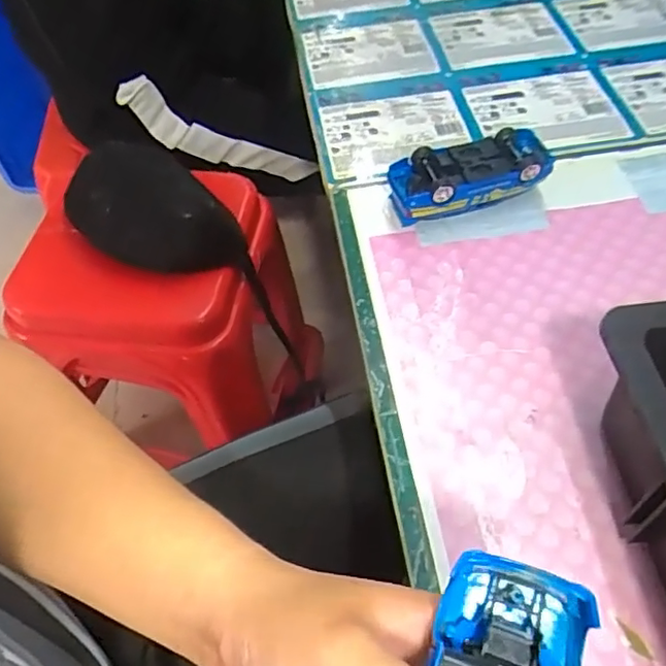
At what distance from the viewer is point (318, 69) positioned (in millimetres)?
678

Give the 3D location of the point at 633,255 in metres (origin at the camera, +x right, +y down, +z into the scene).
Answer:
(0.250, -0.065, 0.507)

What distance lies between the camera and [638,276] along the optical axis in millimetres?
499

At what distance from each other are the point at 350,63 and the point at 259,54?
1.225ft

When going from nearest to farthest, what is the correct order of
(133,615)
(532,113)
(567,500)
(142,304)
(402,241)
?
(133,615) → (567,500) → (402,241) → (532,113) → (142,304)

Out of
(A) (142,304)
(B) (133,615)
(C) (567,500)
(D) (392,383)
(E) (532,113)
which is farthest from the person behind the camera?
(A) (142,304)

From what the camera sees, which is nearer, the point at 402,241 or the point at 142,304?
the point at 402,241

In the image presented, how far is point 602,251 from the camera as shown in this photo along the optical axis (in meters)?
0.51

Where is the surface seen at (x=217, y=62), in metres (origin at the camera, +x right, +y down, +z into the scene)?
(-0.201, -0.470, 1.059)

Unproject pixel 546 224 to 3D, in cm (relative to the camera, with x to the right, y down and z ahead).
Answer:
(18.3, -9.3, 52.1)

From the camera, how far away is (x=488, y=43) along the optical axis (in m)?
0.72

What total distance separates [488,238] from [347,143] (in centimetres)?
17.0

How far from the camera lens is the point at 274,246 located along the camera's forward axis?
96.5 centimetres

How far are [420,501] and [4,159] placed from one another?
1.57m

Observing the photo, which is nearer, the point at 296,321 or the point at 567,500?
the point at 567,500

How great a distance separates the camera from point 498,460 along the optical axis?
1.284 feet

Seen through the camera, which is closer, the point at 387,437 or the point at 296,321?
the point at 387,437

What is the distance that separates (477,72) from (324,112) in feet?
0.65

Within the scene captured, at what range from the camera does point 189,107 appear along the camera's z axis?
1.10m

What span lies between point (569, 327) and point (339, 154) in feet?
0.88

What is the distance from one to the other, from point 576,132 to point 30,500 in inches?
23.32

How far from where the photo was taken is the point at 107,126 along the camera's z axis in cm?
98.0

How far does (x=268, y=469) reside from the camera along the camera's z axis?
0.49 meters
